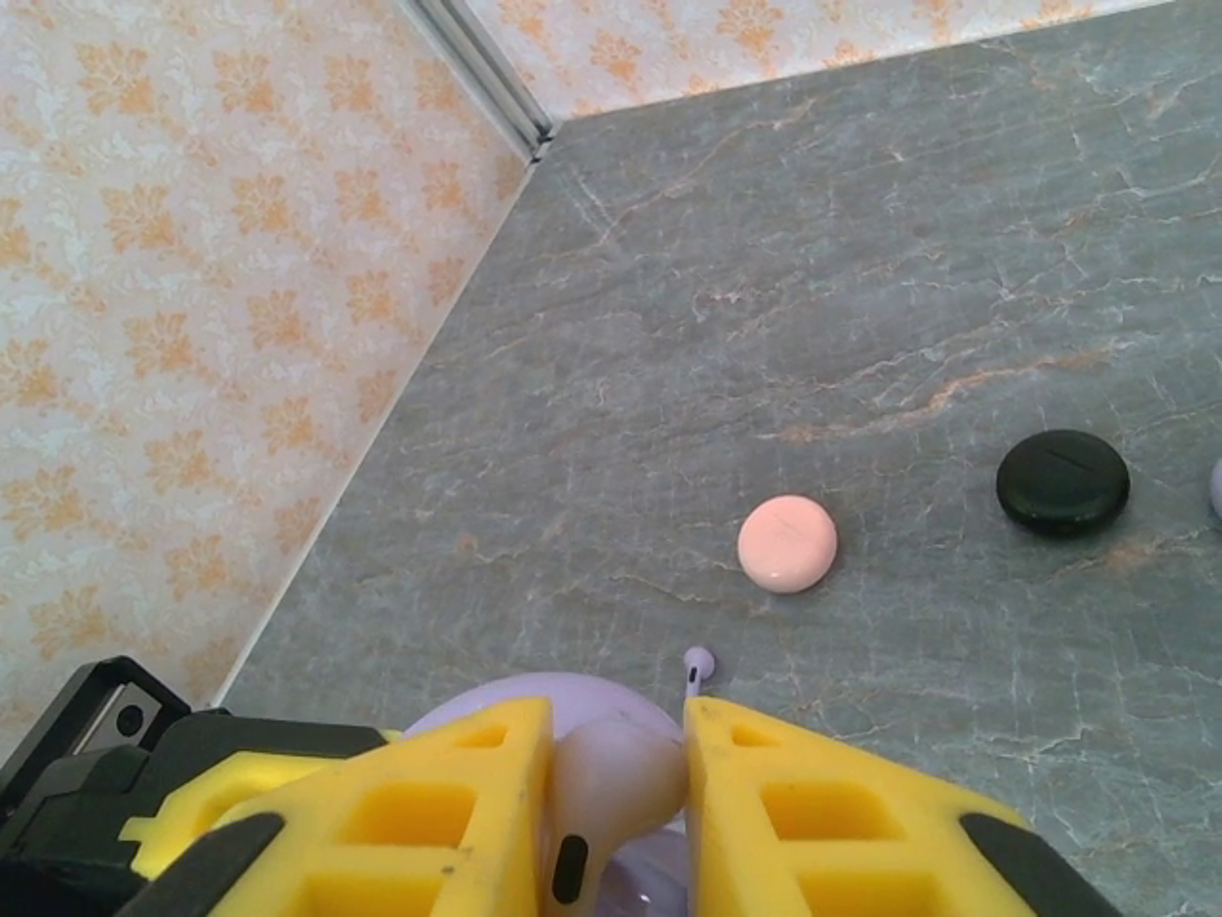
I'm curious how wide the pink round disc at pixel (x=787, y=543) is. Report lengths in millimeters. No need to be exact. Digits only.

49

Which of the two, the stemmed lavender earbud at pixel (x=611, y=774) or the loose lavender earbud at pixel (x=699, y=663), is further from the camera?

loose lavender earbud

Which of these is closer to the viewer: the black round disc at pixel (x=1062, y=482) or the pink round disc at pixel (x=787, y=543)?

black round disc

